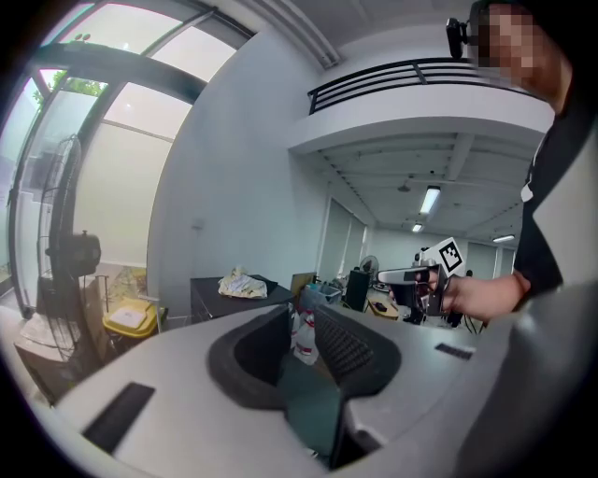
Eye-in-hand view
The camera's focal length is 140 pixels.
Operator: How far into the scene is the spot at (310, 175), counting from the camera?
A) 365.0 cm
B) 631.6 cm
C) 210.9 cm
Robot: C
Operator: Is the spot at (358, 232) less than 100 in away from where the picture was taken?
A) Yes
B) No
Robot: B
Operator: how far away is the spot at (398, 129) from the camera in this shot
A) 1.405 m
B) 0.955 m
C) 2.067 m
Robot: B
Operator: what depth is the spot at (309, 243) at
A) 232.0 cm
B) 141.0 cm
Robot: A
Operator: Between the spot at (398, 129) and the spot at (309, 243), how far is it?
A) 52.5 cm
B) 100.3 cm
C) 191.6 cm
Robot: C
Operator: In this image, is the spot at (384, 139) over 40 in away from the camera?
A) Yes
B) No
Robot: A
